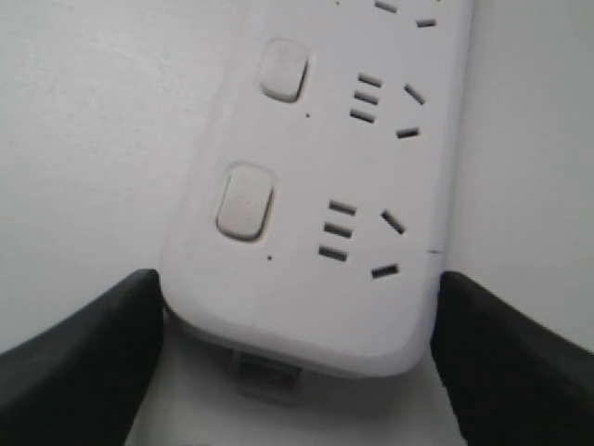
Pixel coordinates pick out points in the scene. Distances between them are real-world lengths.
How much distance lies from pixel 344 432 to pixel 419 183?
70mm

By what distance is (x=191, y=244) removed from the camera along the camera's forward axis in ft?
0.35

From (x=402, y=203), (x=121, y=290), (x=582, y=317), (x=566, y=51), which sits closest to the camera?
(x=121, y=290)

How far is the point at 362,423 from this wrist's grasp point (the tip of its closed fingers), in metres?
0.03

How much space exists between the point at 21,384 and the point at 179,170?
82 mm

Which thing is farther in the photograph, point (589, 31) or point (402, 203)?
point (589, 31)

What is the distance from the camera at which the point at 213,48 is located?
0.16 meters

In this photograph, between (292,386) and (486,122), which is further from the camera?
(486,122)

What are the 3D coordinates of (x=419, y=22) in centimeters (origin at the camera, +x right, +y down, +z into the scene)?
(3.9, -5.6, 14.4)

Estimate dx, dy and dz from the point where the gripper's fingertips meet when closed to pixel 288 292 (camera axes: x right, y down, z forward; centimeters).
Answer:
(-0.3, -1.1, -1.4)

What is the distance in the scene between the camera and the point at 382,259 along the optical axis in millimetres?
113

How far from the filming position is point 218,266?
0.346ft

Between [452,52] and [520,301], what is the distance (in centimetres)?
8.1

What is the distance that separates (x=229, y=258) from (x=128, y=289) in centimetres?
2.3

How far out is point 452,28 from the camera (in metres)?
0.14

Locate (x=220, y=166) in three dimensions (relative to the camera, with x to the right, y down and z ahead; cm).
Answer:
(-1.9, -0.9, 11.4)

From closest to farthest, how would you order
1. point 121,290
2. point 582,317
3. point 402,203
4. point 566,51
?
1. point 121,290
2. point 402,203
3. point 582,317
4. point 566,51

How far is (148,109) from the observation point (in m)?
0.14

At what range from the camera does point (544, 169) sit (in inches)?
6.57

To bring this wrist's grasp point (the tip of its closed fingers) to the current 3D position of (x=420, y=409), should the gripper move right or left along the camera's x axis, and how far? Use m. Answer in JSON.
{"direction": "right", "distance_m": 0.034}

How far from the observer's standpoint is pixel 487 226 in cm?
15.5

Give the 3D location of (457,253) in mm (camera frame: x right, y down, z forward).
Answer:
(52, 16, 149)

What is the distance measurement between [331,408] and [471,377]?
54 mm

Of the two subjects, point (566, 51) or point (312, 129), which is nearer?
point (312, 129)

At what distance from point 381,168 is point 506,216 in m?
0.06

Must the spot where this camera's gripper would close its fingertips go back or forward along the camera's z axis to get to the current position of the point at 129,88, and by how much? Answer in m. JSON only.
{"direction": "forward", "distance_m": 0.026}

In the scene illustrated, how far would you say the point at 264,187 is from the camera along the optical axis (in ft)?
0.37
